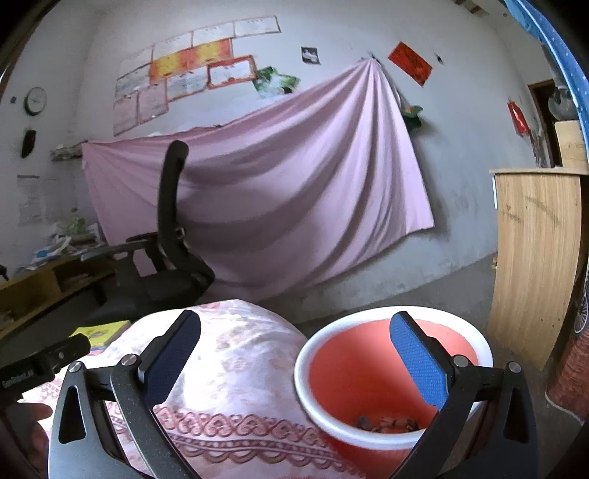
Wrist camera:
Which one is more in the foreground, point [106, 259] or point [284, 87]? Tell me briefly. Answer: Going with point [106, 259].
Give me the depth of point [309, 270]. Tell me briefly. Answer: Around 116.8 centimetres.
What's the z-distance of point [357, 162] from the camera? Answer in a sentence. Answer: It's about 111.1 centimetres away.
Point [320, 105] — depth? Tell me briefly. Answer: Depth: 105.7 centimetres.
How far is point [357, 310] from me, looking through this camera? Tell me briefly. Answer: 127.2 centimetres.
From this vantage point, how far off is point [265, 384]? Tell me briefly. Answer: Roughly 22.4 centimetres.
